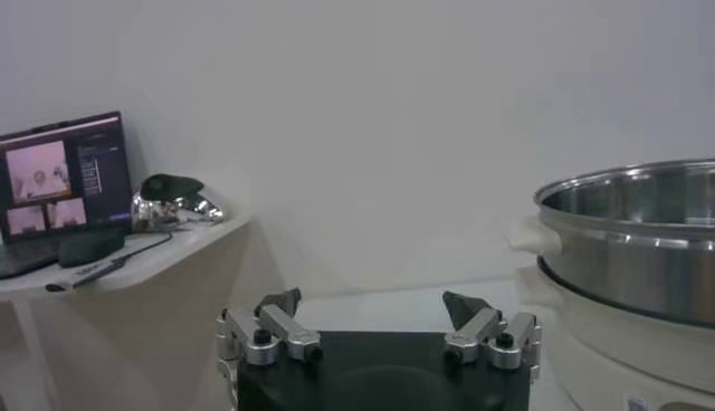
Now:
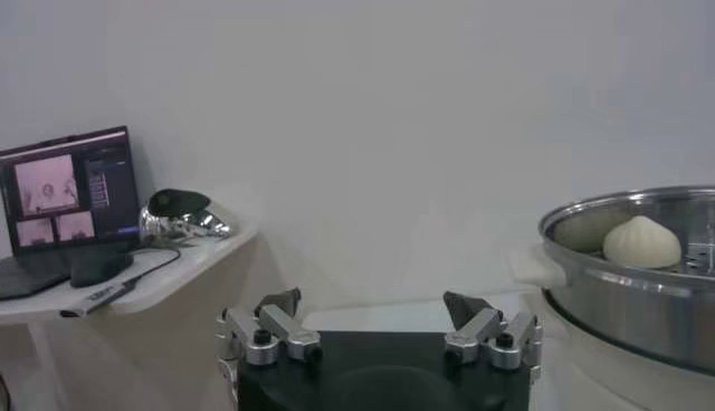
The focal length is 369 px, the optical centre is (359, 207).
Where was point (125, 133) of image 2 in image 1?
[118, 118]
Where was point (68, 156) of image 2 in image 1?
[60, 143]
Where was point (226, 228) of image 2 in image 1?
[219, 213]
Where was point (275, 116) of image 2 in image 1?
[270, 101]
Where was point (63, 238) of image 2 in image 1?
[54, 225]
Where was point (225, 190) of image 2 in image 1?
[219, 176]
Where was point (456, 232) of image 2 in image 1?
[452, 218]
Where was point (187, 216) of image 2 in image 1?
[180, 199]
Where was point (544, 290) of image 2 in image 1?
[539, 259]
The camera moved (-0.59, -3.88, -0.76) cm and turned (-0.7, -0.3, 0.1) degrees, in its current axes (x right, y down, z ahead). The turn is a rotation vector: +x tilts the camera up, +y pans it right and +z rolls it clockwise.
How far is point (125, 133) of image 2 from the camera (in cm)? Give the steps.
Same point in image 1: (118, 118)
Lens distortion: small
Corrected for the turn = (118, 118) rotated by (0.7, 0.3, -0.1) degrees = (120, 114)
Shift in y = 114 - 133 = -19 px
Pixels from centre = 114 - 207 = -93 px
Depth = (focal length * move down - pixels from centre * move ahead) / shift = (369 * (-3.88) - (-93) * (-0.76)) / (-19) = (-1431.72 - 70.68) / (-19) = -1502.4 / (-19) = 79.1 cm
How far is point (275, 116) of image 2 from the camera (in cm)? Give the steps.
Same point in image 1: (270, 101)
Lens distortion: small
Corrected for the turn = (270, 101) rotated by (0.7, 0.3, -0.1) degrees = (272, 96)
Shift in y = 96 - 116 = -20 px
Pixels from centre = 96 - 207 = -111 px
Depth = (focal length * move down - pixels from centre * move ahead) / shift = (369 * (-3.88) - (-111) * (-0.76)) / (-20) = (-1431.72 - 84.36) / (-20) = -1516.08 / (-20) = 75.8 cm
